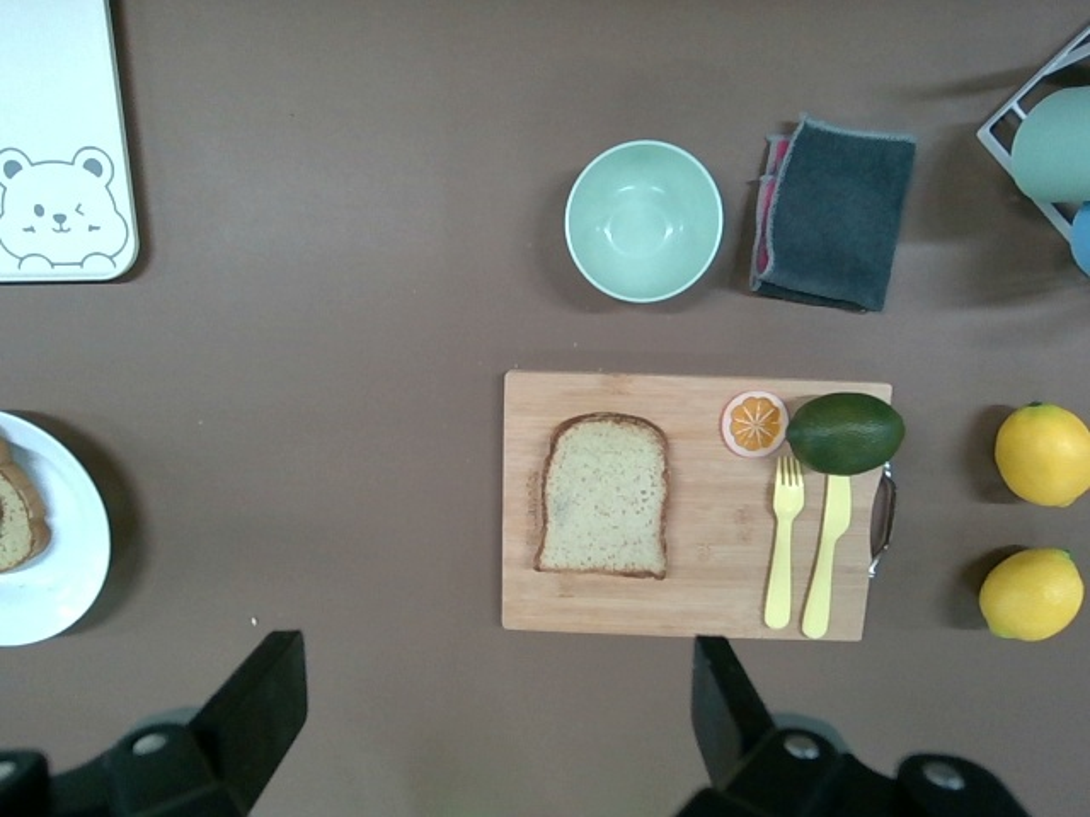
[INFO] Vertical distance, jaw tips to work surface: 0.427 meters
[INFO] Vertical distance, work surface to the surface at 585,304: 0.000 meters
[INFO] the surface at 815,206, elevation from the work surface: 0.020 meters
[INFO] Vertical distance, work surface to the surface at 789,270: 0.036 meters
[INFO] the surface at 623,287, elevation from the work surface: 0.035 meters
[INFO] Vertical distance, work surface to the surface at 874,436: 0.077 meters
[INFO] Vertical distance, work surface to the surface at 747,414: 0.018 meters
